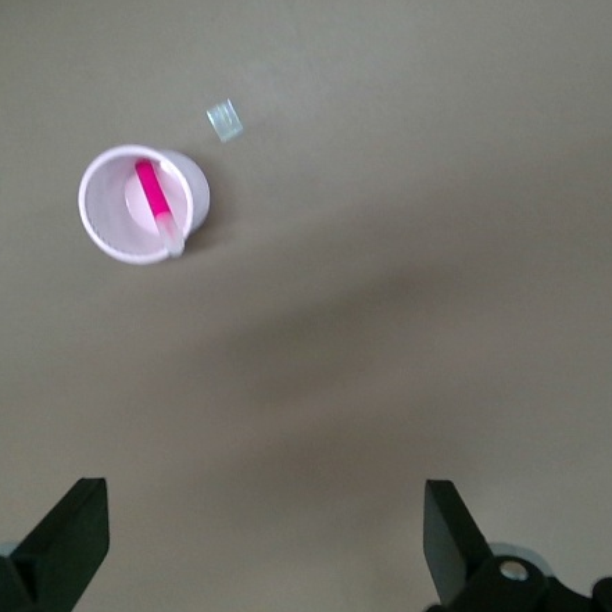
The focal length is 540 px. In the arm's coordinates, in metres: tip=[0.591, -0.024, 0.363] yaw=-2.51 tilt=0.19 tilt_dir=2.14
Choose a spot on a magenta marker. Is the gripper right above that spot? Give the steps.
Magenta marker: pixel (154, 199)
Spot straight below the gripper: (295, 248)
Offset right in the image: about -0.111 m
Offset up in the image: about 0.058 m
Image right, in the arm's axes = (cos(yaw), sin(yaw)) = (cos(-2.51), sin(-2.51)) = (-0.807, -0.590)
Image up, in the arm's axes = (-sin(yaw), cos(yaw)) = (0.590, -0.807)
Move = offset right * image right + offset up * image up = -0.111 * (-0.807, -0.590) + 0.058 * (0.590, -0.807) = (0.124, 0.019) m
New position = tip + move = (0.591, -0.024) + (0.124, 0.019) = (0.715, -0.005) m
Distance to move = sqrt(0.124^2 + 0.019^2) = 0.125 m
Lined up (within 0.02 m)? 0.125 >= 0.02, so no
